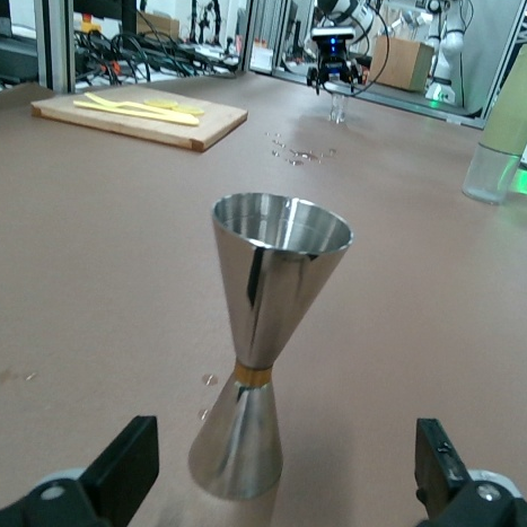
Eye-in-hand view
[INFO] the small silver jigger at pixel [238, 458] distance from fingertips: 38 mm
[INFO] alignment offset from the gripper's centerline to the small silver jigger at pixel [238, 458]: left: 23 mm / down: 24 mm
